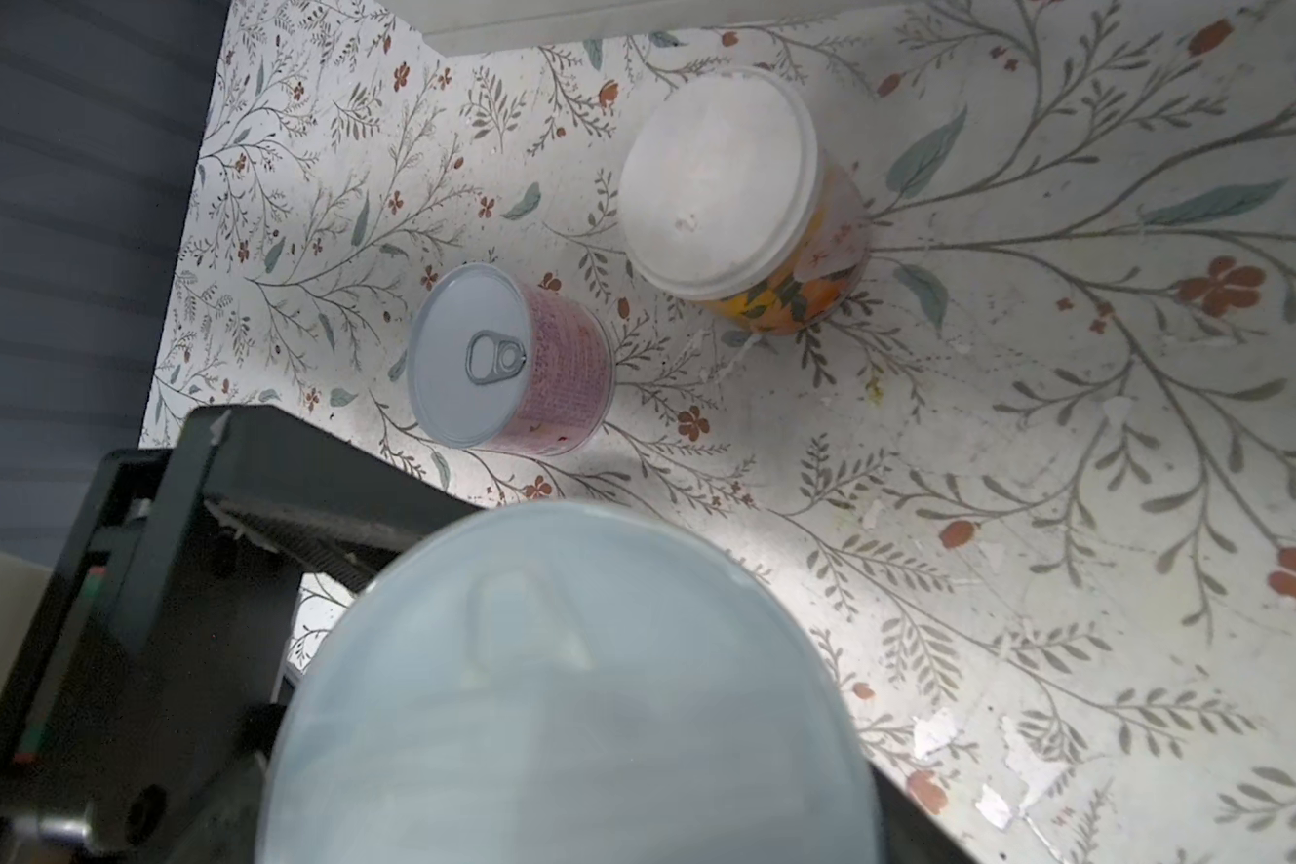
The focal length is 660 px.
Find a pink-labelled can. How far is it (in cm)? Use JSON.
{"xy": [509, 353], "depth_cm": 26.6}
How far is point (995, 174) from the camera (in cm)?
21.8
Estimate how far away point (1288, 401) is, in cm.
17.3
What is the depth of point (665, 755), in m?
0.078
